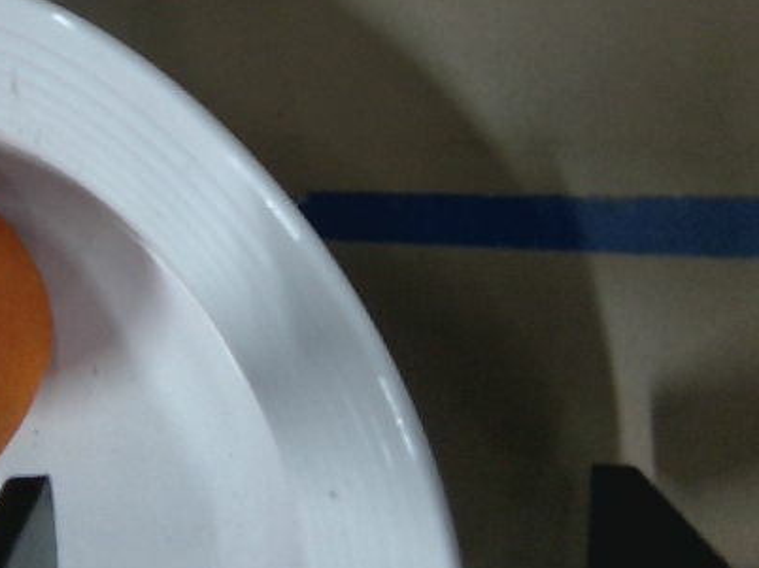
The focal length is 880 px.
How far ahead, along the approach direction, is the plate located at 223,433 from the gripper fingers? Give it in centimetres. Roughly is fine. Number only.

2

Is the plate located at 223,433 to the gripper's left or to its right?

left

